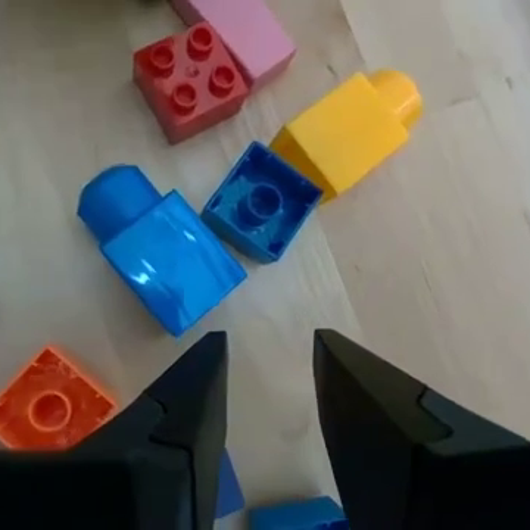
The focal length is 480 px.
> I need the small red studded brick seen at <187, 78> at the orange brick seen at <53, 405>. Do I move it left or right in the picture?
Left
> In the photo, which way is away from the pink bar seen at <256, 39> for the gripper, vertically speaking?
Down
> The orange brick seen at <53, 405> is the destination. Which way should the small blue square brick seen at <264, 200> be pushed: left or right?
Left
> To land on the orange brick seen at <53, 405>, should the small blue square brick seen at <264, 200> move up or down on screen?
Down
